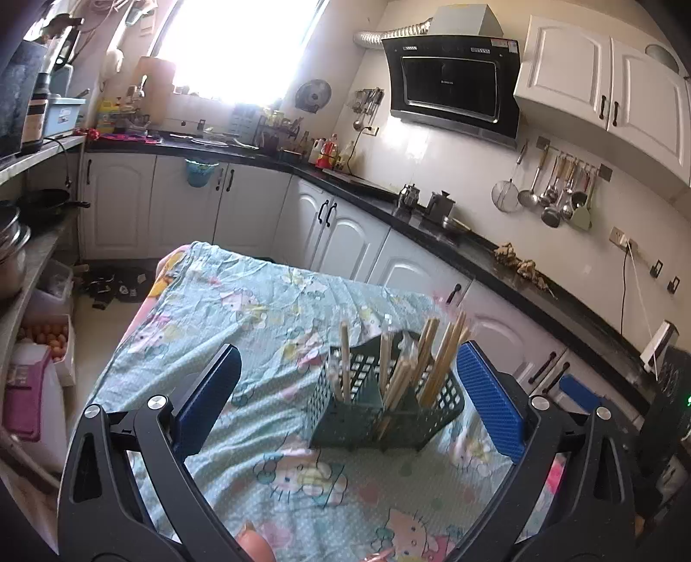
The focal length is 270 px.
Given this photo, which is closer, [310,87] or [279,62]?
[279,62]

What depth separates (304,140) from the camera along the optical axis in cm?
187.4

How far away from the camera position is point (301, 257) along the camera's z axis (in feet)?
4.93

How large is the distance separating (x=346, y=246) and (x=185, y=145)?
1.01 m

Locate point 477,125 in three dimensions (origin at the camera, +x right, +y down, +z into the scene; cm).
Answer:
(69.4, -79.0, 111.7)

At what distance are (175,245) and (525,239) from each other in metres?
1.86

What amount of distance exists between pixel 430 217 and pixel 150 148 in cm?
146.2

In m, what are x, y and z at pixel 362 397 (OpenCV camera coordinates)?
(0.023, 0.158, 0.320)

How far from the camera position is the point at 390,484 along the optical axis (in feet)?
0.86

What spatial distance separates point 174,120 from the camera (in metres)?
1.29

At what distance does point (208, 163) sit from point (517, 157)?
159.5 cm

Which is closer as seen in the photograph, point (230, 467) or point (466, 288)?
point (230, 467)

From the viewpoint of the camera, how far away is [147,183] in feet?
3.28

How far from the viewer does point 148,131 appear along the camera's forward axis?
1110mm

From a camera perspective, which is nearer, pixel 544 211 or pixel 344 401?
pixel 344 401

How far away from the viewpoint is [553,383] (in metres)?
0.56

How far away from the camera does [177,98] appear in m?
1.22
